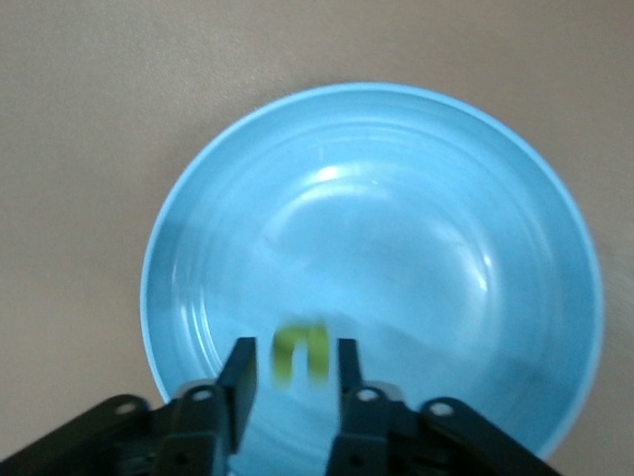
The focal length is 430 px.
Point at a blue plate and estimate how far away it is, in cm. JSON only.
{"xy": [429, 223], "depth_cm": 19.7}
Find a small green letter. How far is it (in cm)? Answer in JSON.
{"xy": [317, 351], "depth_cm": 20.6}
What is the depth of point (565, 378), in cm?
18.4
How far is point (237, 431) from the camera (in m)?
0.13
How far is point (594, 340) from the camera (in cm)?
17.7
